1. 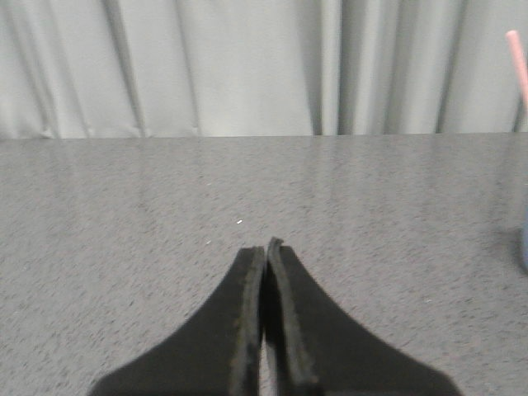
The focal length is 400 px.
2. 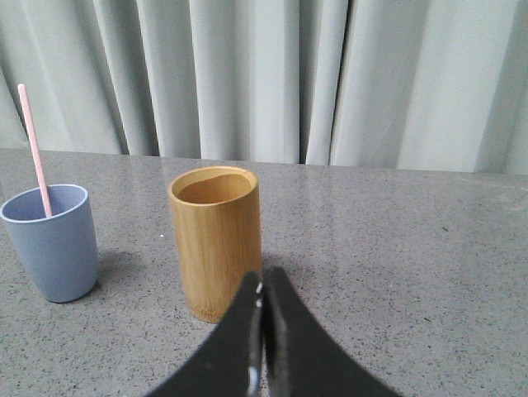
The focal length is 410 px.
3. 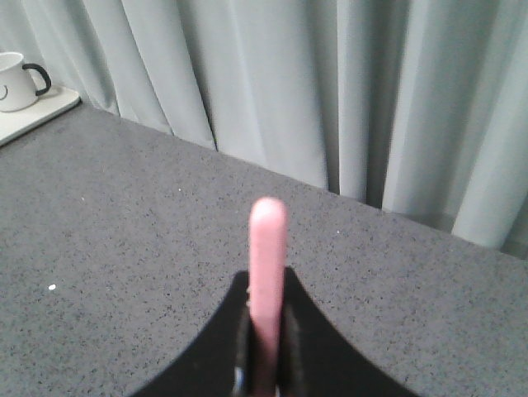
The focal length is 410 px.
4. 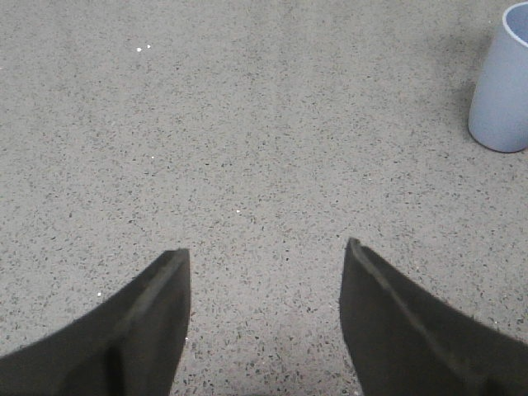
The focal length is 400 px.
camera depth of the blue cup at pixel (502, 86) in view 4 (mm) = 314
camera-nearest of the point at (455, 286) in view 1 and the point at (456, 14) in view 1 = point at (455, 286) in view 1
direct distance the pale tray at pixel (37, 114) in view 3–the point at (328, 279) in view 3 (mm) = 635
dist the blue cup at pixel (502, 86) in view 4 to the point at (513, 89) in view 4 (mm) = 9
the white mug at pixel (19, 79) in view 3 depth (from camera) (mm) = 775
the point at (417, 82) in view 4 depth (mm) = 421
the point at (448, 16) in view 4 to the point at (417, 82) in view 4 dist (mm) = 142
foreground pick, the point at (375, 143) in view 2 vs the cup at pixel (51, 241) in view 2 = cup at pixel (51, 241) in view 2
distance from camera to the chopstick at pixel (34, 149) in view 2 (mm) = 421
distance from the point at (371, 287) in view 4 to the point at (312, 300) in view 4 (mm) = 189
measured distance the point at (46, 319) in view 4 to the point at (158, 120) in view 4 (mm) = 196
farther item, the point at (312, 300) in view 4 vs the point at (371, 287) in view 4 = point at (312, 300) in view 4
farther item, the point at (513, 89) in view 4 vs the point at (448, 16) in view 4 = point at (448, 16) in view 4
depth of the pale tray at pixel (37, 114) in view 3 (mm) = 767
